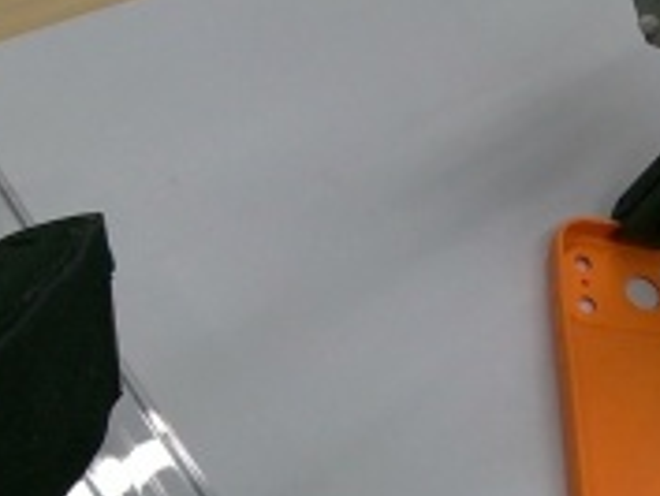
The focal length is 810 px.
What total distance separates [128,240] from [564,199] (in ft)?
0.617

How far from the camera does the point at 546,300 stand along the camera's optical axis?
323 mm

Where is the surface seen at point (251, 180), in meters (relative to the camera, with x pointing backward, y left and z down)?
(-0.341, 0.032, -0.028)

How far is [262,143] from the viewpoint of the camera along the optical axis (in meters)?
0.354

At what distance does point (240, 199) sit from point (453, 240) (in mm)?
89

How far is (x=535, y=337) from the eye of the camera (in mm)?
311

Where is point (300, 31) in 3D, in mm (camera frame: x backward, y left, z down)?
(-403, 14, -107)

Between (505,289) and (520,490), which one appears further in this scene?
(505,289)

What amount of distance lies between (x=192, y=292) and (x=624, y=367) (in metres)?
0.167

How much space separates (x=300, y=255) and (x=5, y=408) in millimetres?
247

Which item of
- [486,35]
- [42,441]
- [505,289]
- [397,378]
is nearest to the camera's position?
[42,441]

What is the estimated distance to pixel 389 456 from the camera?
27.4 centimetres

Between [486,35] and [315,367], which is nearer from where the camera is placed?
[315,367]

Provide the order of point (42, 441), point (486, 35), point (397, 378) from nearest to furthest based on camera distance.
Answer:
point (42, 441) < point (397, 378) < point (486, 35)

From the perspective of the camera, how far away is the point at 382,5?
42.4 cm

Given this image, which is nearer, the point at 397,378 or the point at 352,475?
the point at 352,475

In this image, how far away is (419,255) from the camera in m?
0.328

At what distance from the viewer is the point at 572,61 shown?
41.8cm

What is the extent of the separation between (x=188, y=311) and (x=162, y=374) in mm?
27

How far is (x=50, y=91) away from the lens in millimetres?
357

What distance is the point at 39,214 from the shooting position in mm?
317

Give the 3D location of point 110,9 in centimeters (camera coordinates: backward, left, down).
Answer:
(-39.5, 10.4, -11.4)

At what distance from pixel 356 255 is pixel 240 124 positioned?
0.273 ft
